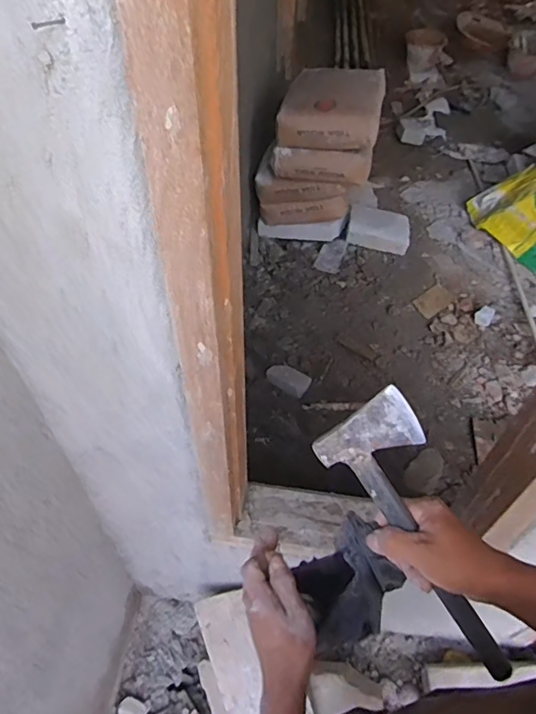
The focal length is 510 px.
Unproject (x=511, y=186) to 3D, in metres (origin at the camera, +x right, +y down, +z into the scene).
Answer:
(1.047, -0.732, 2.208)

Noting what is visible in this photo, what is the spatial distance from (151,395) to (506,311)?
1.736 metres

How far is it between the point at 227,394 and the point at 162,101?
359 mm

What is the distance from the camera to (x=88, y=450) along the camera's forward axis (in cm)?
74.7

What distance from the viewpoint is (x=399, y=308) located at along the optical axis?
195.8 centimetres

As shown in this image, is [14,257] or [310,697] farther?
[310,697]

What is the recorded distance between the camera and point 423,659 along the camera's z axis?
4.023 ft

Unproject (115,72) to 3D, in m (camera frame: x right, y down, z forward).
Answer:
(-0.100, -0.186, 0.336)

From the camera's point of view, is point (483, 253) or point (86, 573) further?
point (483, 253)

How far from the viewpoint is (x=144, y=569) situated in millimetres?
1146

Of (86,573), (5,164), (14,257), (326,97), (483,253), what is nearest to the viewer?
(5,164)

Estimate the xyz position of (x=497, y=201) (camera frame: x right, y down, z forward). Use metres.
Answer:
(1.005, -0.684, 2.254)

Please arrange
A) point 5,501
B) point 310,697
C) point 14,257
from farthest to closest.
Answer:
point 310,697 → point 5,501 → point 14,257

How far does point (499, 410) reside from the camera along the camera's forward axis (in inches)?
66.12

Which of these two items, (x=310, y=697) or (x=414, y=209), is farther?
(x=414, y=209)

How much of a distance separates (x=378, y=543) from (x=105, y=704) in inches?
37.99

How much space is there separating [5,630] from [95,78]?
655 mm

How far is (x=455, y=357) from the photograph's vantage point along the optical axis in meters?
1.818

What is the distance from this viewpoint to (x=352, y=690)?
107.6 centimetres

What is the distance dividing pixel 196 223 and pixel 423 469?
1.339m

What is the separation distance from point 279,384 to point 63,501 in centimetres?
102.3

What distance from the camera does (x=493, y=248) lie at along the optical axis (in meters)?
2.227

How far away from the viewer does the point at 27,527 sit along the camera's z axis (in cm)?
67.8
